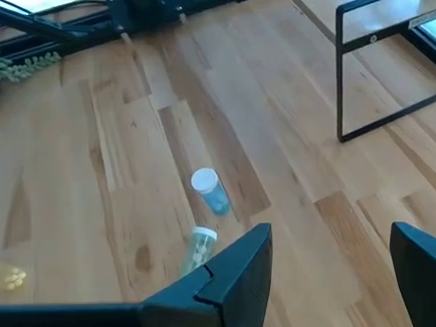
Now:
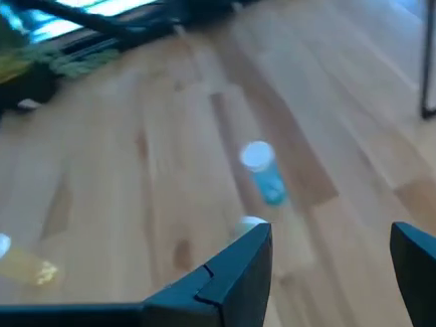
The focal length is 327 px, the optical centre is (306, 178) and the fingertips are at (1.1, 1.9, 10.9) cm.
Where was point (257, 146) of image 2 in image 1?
[205, 171]
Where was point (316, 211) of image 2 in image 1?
[253, 220]
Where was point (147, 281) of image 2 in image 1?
[114, 283]
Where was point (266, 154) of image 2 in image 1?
[212, 178]
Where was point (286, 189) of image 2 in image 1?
[229, 200]
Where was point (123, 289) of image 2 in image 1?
[93, 290]
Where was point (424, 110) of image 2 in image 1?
[340, 133]
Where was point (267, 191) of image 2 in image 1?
[214, 203]
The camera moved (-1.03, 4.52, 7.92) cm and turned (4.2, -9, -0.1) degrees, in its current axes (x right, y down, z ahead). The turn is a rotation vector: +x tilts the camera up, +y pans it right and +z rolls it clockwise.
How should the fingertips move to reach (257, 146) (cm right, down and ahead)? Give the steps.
Match in image 1: (205, 171)
Lens distortion: small
With the camera's turn undone = (205, 171) rotated by (-4.2, 9, 0.1) degrees = (259, 195)
Disparity in y = 195 - 146 = 49 px
Pixels from centre = 195 - 178 = 17 px
Depth = (focal length * move down - pixels from centre * move ahead) / disparity = (327 * 4.52 - 17 * 7.92) / 49 = (1478.04 - 134.64) / 49 = 1343.4 / 49 = 27.4 cm
Right of the camera = (x - centre x) * depth / focal length = (257 - 306) * 27.4 / 327 = -4.1 cm
Down from the camera = (y - centre y) * depth / focal length = (146 - 178) * 27.4 / 327 = -2.7 cm
From the fingertips = (right, down, depth) - fingertips = (-4.1, -2.7, 27.4) - (1.1, 1.9, 10.9) = (-5.2, -4.6, 16.5) cm
If I closed now, would that point be between the fingertips? no
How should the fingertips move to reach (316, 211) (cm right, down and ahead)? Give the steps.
Match in image 1: (253, 220)
Lens distortion: small
With the camera's turn undone = (253, 220) rotated by (-4.2, 9, 0.1) degrees = (304, 244)
Disparity in y = 244 - 211 = 33 px
Pixels from centre = 244 - 178 = 66 px
Depth = (focal length * move down - pixels from centre * move ahead) / disparity = (327 * 4.52 - 66 * 7.92) / 33 = (1478.04 - 522.72) / 33 = 955.32 / 33 = 28.9 cm
Right of the camera = (x - centre x) * depth / focal length = (316 - 306) * 28.9 / 327 = 0.9 cm
Down from the camera = (y - centre y) * depth / focal length = (211 - 178) * 28.9 / 327 = 2.9 cm
From the fingertips = (right, down, depth) - fingertips = (0.9, 2.9, 28.9) - (1.1, 1.9, 10.9) = (-0.2, 1.0, 18.0) cm
If I closed now, would that point be between the fingertips? no
